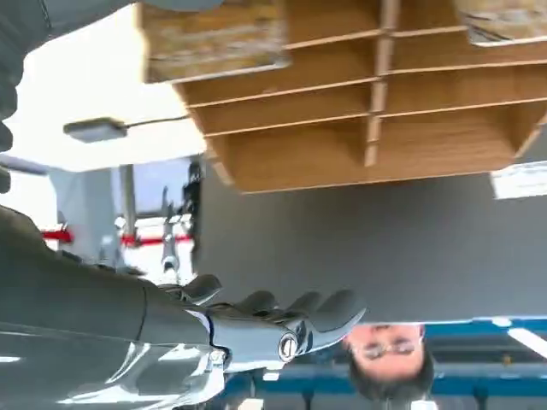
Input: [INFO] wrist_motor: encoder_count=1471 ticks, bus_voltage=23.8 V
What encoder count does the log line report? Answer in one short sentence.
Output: The encoder count is 1471 ticks.
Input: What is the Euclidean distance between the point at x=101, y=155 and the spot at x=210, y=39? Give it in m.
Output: Close to 0.576 metres.
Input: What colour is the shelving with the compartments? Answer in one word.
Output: Brown
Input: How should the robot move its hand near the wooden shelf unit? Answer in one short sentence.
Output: Move slowly and keep the fingers clear of the thin shelf edges and dividers.
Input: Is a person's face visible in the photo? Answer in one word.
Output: Yes
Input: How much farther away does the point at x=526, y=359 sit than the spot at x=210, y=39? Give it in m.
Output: Around 3.399 metres deeper.
